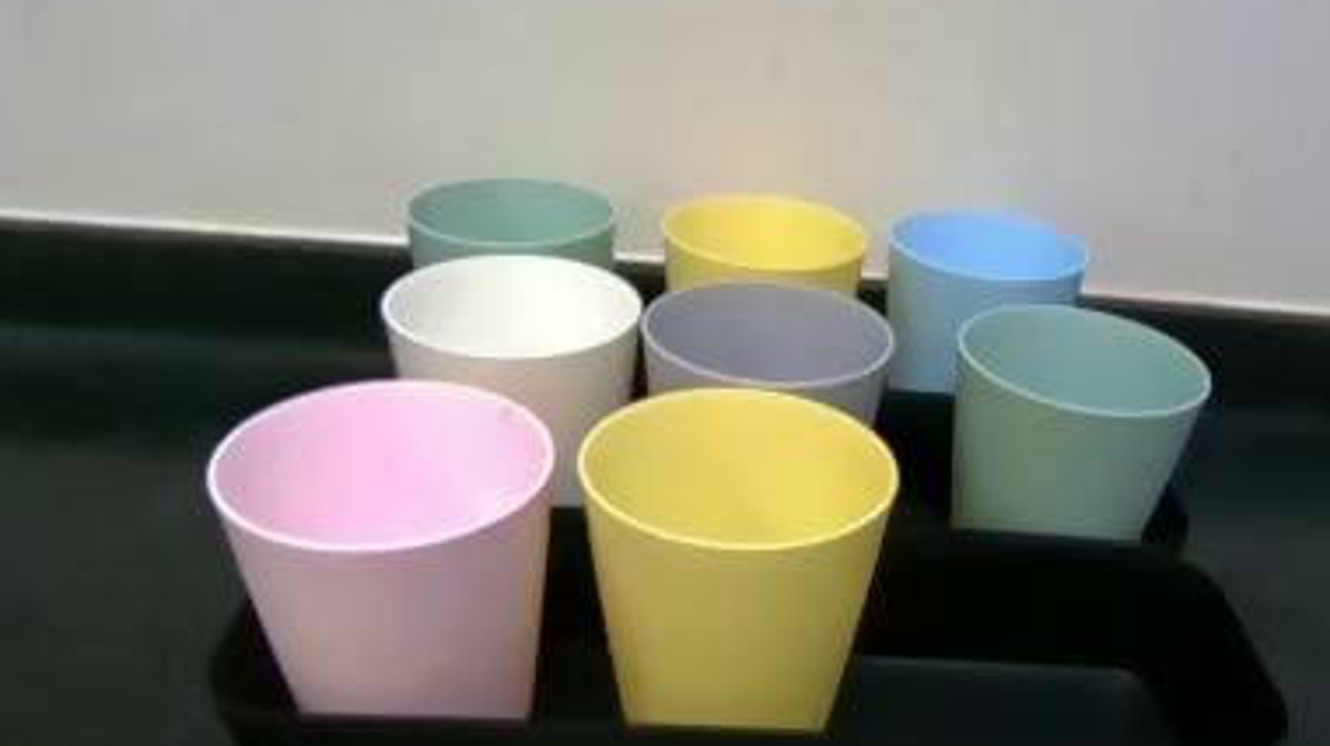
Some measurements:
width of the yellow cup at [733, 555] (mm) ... 64
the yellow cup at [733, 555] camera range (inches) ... 9.4
